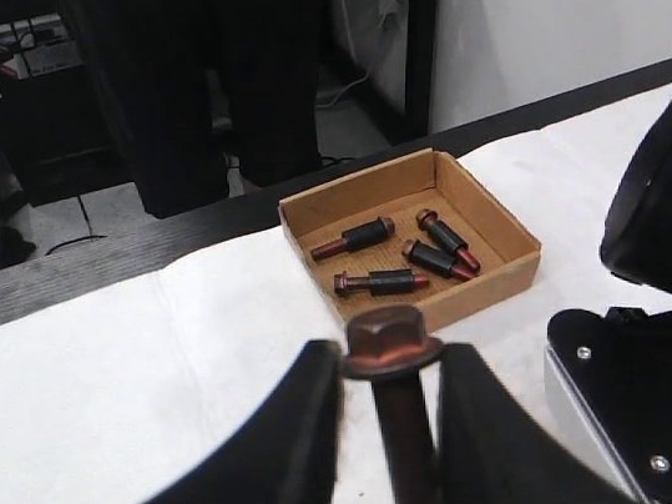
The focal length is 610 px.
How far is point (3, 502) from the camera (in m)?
0.367
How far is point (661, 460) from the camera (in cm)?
18.8
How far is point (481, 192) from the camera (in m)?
0.515
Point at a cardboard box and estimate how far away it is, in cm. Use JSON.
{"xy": [420, 180], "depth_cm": 56.8}
